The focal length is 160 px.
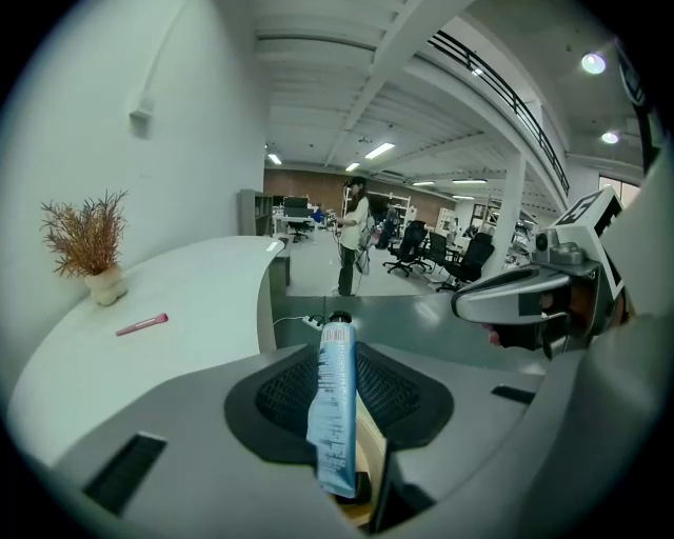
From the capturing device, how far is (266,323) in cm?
80.2

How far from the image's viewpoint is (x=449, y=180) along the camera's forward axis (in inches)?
175.87

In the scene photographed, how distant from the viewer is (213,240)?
2.309 feet

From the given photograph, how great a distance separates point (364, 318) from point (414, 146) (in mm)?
4261

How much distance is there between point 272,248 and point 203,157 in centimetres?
77.1

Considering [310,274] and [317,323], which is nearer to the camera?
[317,323]

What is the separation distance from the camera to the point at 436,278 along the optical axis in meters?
3.268

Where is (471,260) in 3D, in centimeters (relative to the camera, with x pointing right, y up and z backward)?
(258.0, 9.9, -245.9)

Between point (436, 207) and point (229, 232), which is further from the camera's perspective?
point (436, 207)

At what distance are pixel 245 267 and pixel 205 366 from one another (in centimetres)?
34.3

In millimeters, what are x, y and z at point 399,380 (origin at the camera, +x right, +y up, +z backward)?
(30, -53, -61)

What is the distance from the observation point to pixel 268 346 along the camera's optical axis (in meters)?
0.847

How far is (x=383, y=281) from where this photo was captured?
2852 mm

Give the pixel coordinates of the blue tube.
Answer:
[335, 422]

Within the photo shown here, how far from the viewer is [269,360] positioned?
2.84 inches

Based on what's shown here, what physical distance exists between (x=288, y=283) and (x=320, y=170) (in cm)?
469.5

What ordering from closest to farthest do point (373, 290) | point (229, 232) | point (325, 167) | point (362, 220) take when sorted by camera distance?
point (229, 232) → point (362, 220) → point (373, 290) → point (325, 167)

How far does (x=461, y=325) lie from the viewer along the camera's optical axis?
1413 mm
